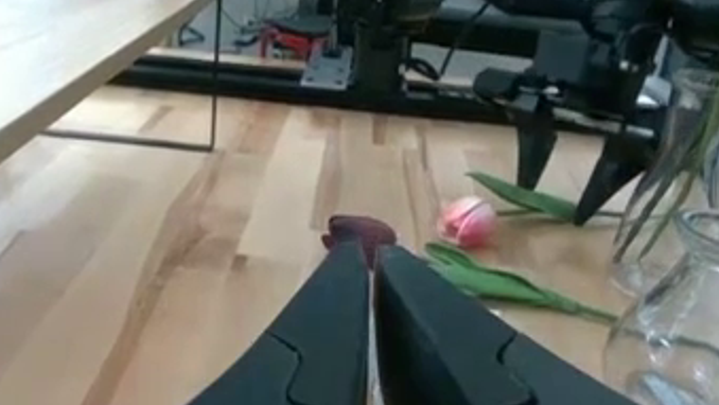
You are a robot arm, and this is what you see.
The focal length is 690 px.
Which has the larger distance to the camera, point (569, 232) or point (711, 132)?

Point (569, 232)

I want to know how far point (204, 350) is from the camera. Report lengths in cm.

Around 36.7 centimetres

Measure the straight-line distance from point (18, 111) to point (454, 47). Report lengths in cm.

Around 63.1 centimetres

Tell me the distance between the camera and point (605, 151). Report lengths in cm.

Around 52.4 centimetres

